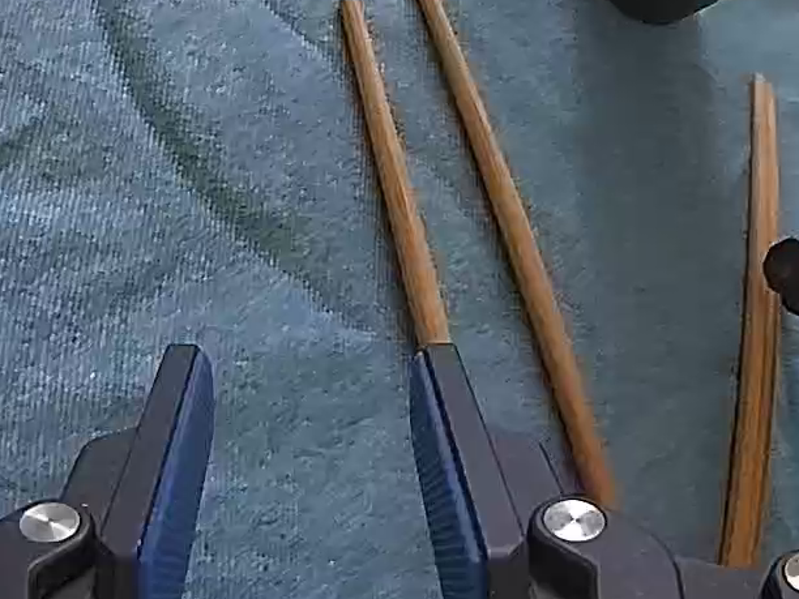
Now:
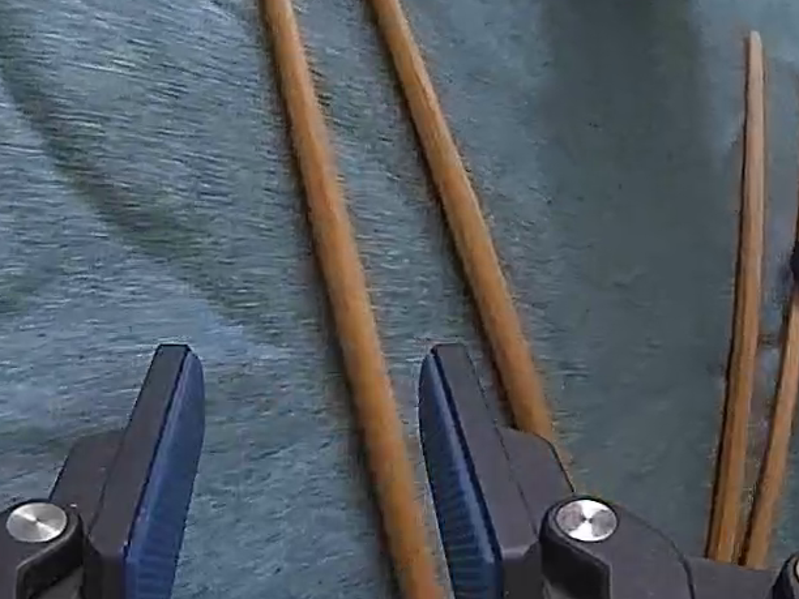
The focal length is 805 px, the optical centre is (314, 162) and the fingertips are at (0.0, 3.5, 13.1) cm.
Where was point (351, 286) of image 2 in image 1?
[425, 282]
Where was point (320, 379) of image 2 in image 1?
[398, 359]
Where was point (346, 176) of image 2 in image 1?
[418, 190]
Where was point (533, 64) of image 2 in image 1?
[567, 101]
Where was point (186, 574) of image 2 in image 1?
[282, 526]
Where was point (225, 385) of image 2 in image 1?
[319, 362]
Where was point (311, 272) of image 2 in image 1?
[390, 269]
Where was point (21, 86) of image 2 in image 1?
[148, 103]
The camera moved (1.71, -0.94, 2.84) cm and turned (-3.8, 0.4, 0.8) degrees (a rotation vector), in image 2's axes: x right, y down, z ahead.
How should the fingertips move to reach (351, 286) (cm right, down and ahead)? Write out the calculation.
In image 1: (425, 282)
Lens distortion: small
Corrected for the turn = (425, 282) rotated by (3.8, -0.4, -0.8) degrees = (420, 226)
Disparity in x = 420 - 351 = 69 px
Pixels from centre = 420 - 314 = 106 px
Depth = (focal length × move right - pixels from centre × move ahead) / disparity = (805 × 1.71 - 106 × 2.84) / 69 = (1376.55 - 301.04) / 69 = 1075.51 / 69 = 15.6 cm
Right of the camera = (x - centre x) × depth / focal length = (351 - 314) × 15.6 / 805 = 0.7 cm
Down from the camera = (y - centre y) × depth / focal length = (286 - 162) × 15.6 / 805 = 2.4 cm
Offset = (right, down, depth) - fingertips = (0.7, 2.4, 15.6) - (0.0, 3.5, 13.1) = (0.7, -1.1, 2.5) cm
If I closed now, would that point be between the fingertips? no
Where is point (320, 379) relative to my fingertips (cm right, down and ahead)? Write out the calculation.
In image 1: (398, 359)
Lens distortion: small
Corrected for the turn = (398, 359) rotated by (3.8, -0.4, -0.8) degrees = (394, 302)
Disparity in y = 302 - 379 = -77 px
Pixels from centre = 302 - 162 = 140 px
Depth = (focal length × move down - pixels from centre × move ahead) / disparity = (805 × (-0.94) - 140 × 2.84) / (-77) = (-756.7 - 397.6) / (-77) = -1154.3 / (-77) = 15.0 cm
Right of the camera = (x - centre x) × depth / focal length = (320 - 314) × 15.0 / 805 = 0.1 cm
Down from the camera = (y - centre y) × depth / focal length = (379 - 162) × 15.0 / 805 = 4.0 cm
Offset = (right, down, depth) - fingertips = (0.1, 4.0, 15.0) - (0.0, 3.5, 13.1) = (0.1, 0.5, 1.9) cm
If I closed now, would that point be between the fingertips? no
